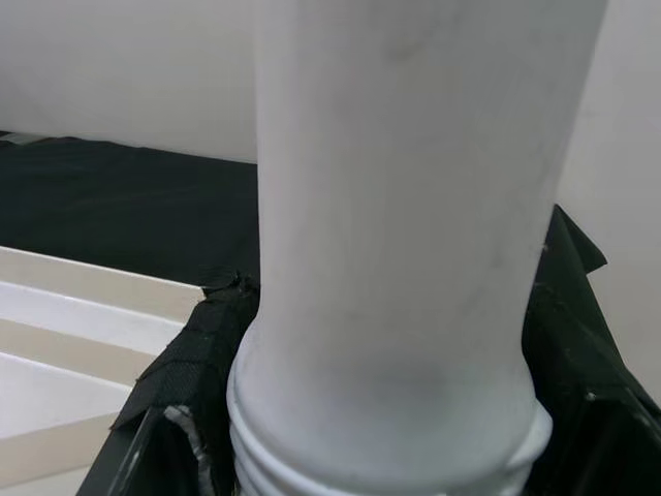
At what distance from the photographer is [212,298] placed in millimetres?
82

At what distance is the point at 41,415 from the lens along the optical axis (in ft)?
0.659

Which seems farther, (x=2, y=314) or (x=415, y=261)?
(x=2, y=314)

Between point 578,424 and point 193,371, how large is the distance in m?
0.055

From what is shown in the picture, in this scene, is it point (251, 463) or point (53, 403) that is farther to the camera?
point (53, 403)

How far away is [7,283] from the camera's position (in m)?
0.276

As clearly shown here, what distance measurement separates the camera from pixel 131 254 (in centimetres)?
33.0

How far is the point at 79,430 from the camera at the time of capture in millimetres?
193

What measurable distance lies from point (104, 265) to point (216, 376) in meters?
0.301

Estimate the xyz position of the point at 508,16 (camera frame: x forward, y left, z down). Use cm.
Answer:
(5.0, -2.0, -2.8)

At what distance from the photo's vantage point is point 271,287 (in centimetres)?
6.0

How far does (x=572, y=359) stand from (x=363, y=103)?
0.159 feet

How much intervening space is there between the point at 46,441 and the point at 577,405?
0.714 feet

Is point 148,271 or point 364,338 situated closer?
point 364,338

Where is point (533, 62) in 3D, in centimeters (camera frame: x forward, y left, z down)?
(5.2, -2.4, -2.3)

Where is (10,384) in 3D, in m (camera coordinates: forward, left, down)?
(0.215, 0.167, 0.069)

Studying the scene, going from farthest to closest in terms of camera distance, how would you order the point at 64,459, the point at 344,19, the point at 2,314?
1. the point at 2,314
2. the point at 64,459
3. the point at 344,19

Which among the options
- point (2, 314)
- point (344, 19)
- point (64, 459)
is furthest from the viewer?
point (2, 314)

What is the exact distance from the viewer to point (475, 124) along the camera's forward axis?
0.053 metres

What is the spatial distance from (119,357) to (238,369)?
20.3 centimetres

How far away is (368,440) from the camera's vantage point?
56 mm

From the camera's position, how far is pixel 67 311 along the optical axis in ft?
0.855

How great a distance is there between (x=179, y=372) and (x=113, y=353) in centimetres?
20.4
